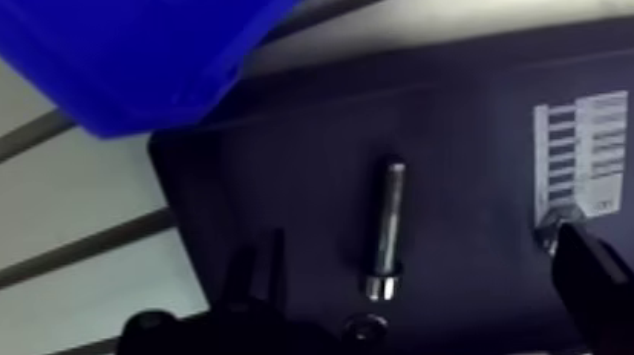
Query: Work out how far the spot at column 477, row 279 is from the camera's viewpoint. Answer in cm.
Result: Around 21.7 cm.
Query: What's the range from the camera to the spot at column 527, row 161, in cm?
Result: Somewhere near 19.2 cm.
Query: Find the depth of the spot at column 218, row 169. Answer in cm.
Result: Looks like 19.1 cm.
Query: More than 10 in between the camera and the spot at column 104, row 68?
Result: no
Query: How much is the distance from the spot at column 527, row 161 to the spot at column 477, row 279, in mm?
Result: The distance is about 52 mm.
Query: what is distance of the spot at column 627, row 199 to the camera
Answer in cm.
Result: Around 20.1 cm.
